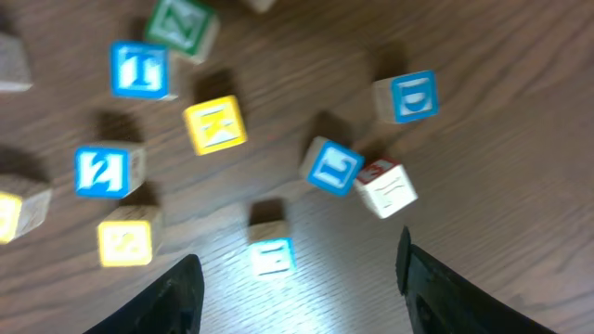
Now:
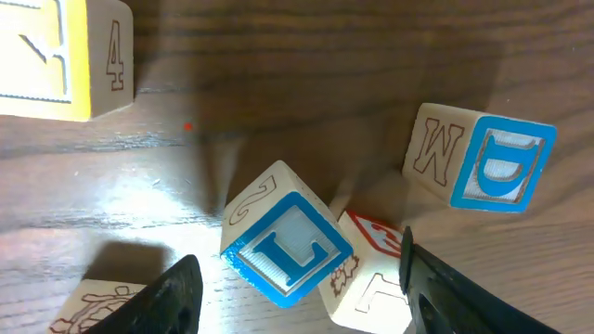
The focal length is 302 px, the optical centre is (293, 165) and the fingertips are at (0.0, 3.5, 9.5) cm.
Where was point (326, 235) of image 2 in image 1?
[348, 155]
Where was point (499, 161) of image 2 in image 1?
[411, 95]
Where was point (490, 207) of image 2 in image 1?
[418, 116]
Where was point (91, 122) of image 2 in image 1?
[244, 142]
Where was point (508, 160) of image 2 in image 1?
[415, 92]
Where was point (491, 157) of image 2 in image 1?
[406, 94]
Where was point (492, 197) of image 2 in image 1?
[417, 111]
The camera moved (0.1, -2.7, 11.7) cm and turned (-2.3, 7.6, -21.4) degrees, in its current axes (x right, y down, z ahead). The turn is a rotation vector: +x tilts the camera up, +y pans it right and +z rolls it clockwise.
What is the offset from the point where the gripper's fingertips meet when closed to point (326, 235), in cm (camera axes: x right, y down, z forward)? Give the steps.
In image 1: (348, 155)
Lens distortion: small
With the camera's turn undone = (348, 155) rotated by (2.3, -7.6, 21.4) degrees = (310, 156)
Shift in y = 156 - 235 = -79 px
Pixels from centre = 156 - 165 = -9 px
Depth = (focal length · move down - pixels from centre · move ahead) / shift = (302 · (-2.7) - (-9) · 11.7) / (-79) = (-815.4 - (-105.3)) / (-79) = -710.1 / (-79) = 9.0 cm
Right of the camera = (x - centre x) · depth / focal length = (326 - 293) · 9.0 / 302 = 1.0 cm
Down from the camera = (y - centre y) · depth / focal length = (235 - 165) · 9.0 / 302 = 2.1 cm
Offset = (right, down, depth) - fingertips = (1.0, 2.1, 9.0) - (0.0, 3.5, 9.5) = (1.0, -1.4, -0.5) cm
Between the fingers? maybe
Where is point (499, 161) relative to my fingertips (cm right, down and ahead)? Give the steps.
In image 1: (411, 95)
Lens distortion: small
With the camera's turn undone = (411, 95) rotated by (2.3, -7.6, 21.4) degrees = (387, 125)
Shift in x = 387 - 499 = -112 px
Pixels from centre = 387 - 293 = 94 px
Depth = (focal length · move right - pixels from centre · move ahead) / shift = (302 · 0.1 - 94 · 11.7) / (-112) = (30.2 - 1099.8) / (-112) = -1069.6 / (-112) = 9.5 cm
Right of the camera = (x - centre x) · depth / focal length = (499 - 293) · 9.5 / 302 = 6.5 cm
Down from the camera = (y - centre y) · depth / focal length = (161 - 165) · 9.5 / 302 = -0.1 cm
Offset = (right, down, depth) - fingertips = (6.5, -0.1, 9.5) - (0.0, 3.5, 9.5) = (6.5, -3.6, 0.0) cm
Between the fingers? no
